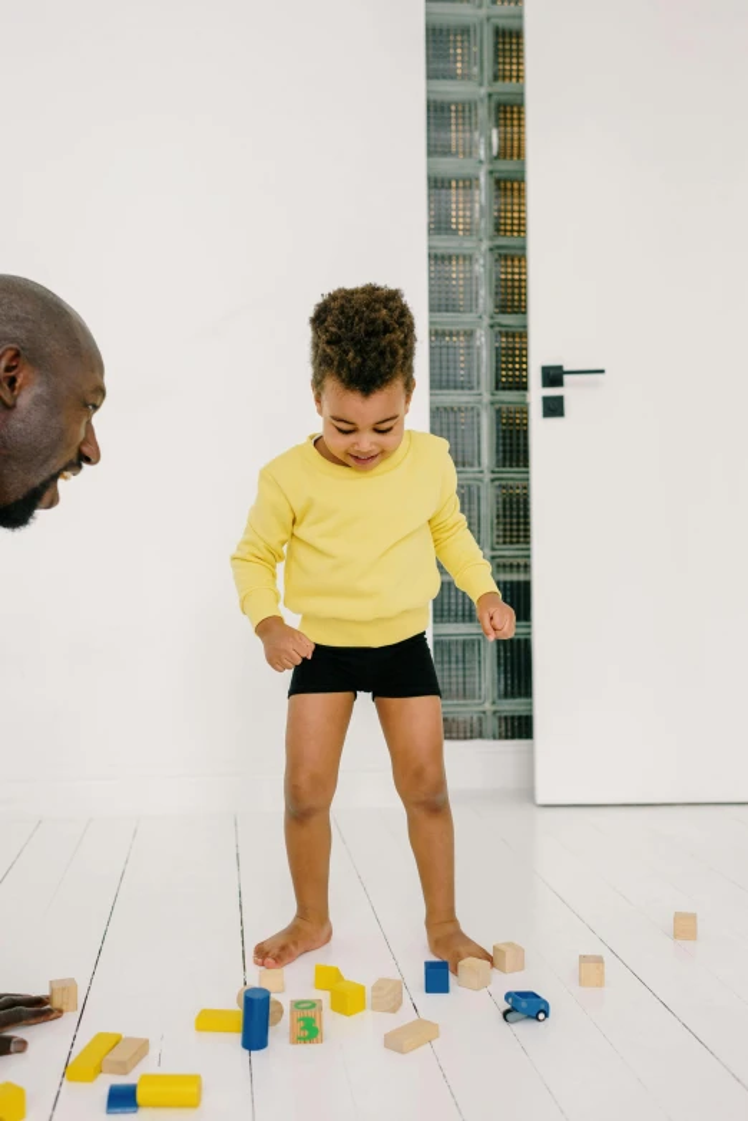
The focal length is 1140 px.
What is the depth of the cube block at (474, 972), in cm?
161.2
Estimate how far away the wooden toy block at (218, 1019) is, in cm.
146.1
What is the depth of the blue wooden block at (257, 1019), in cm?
139.5
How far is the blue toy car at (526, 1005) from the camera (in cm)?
147.6
